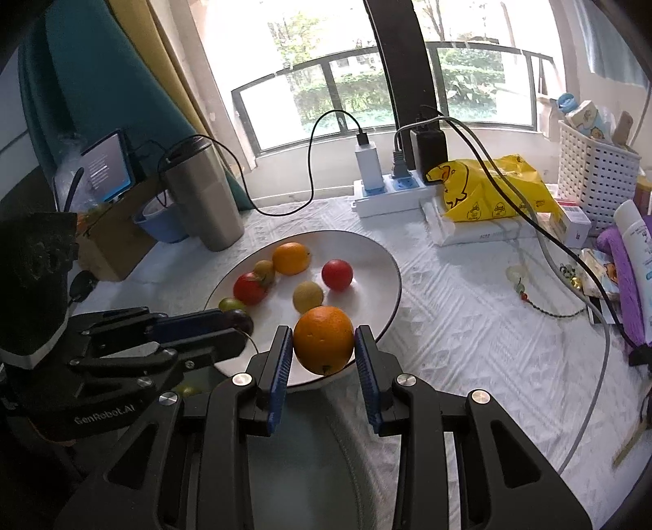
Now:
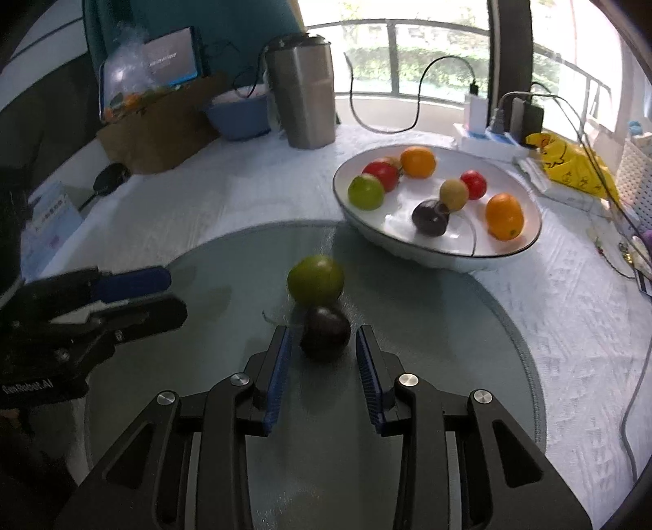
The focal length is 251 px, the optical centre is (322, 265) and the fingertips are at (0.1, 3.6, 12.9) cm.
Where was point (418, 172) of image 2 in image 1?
[292, 269]
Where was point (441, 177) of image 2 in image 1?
[318, 265]
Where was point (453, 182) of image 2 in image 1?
[302, 288]
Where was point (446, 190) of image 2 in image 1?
[295, 298]
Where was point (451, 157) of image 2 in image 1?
[329, 239]
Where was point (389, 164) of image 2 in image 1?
[251, 278]
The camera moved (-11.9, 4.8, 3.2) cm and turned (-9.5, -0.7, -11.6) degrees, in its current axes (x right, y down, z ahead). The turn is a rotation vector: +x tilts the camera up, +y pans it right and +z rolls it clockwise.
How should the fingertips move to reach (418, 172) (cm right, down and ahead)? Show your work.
Same point in image 1: (292, 269)
Lens distortion: too large to triangulate
Depth ≈ 22.1 cm
Right of the camera ≈ 9.4 cm
Down from the camera ≈ -9.1 cm
Offset = (right, down, depth) − fingertips = (9.4, -9.1, 22.1) − (0.1, 3.6, 12.9) = (9.3, -12.7, 9.2) cm
Between the fingers? no
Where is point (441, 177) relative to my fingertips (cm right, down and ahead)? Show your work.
Same point in image 1: (318, 265)
Lens distortion: too large to triangulate
Depth ≈ 22.7 cm
Right of the camera ≈ 12.3 cm
Down from the camera ≈ -9.2 cm
Offset = (right, down, depth) − fingertips = (12.3, -9.2, 22.7) − (0.1, 3.6, 12.9) = (12.2, -12.8, 9.8) cm
Between the fingers? no
